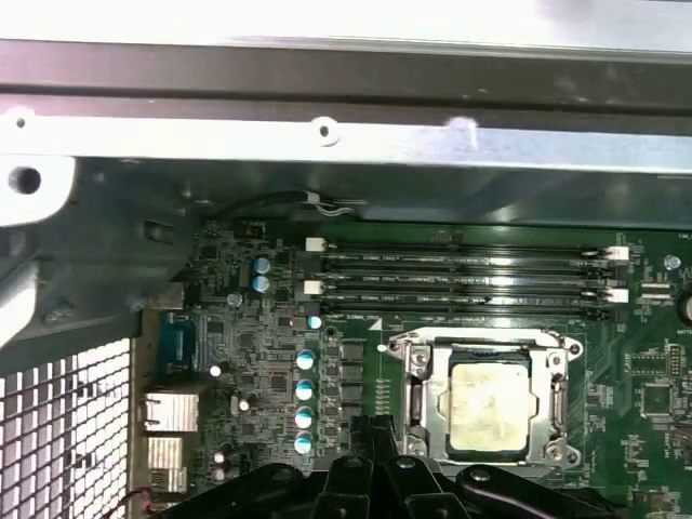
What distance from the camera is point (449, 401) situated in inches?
8.52

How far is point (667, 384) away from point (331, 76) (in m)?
0.252

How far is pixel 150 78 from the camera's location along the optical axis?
70 mm

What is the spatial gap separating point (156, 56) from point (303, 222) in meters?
0.153

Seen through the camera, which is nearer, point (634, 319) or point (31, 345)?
point (31, 345)

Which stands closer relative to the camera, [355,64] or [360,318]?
[355,64]

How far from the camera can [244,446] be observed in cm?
21.9

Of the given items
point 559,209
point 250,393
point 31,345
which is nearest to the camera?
point 31,345

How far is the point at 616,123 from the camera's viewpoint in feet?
0.240

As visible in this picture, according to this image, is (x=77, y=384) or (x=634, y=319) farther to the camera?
(x=634, y=319)

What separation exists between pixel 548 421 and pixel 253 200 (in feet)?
0.595

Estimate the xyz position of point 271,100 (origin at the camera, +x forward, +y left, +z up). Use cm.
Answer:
(7.2, 1.2, 2.8)

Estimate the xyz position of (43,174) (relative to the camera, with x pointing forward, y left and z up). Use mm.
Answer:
(72, 51, 15)

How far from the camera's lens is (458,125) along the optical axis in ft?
0.238

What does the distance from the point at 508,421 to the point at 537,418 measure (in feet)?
0.051

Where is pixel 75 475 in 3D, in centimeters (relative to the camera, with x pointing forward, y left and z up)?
(14.4, 9.2, -7.2)

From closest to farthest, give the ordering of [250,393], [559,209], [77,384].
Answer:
[77,384]
[559,209]
[250,393]

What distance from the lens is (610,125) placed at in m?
0.073

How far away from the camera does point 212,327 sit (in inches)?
8.66

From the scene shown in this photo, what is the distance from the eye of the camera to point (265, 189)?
0.524ft

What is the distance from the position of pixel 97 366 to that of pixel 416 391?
0.474 ft

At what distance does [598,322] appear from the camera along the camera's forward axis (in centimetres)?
22.5

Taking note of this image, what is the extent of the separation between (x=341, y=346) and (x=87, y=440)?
11.4 cm
